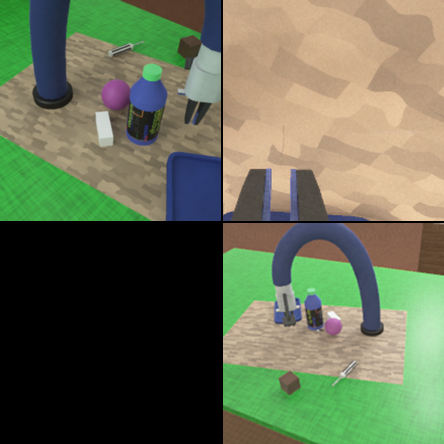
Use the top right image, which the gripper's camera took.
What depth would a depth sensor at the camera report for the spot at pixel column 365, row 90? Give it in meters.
Approx. 0.114 m
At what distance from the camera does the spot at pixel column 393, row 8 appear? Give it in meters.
Approx. 0.098 m
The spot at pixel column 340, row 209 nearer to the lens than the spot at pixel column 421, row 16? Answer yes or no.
No
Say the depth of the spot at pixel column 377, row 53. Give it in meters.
Approx. 0.106 m
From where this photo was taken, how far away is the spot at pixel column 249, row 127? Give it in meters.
Approx. 0.115 m
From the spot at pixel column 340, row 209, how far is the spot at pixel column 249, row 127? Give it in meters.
Approx. 0.083 m
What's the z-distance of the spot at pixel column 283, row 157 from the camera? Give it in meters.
Approx. 0.128 m
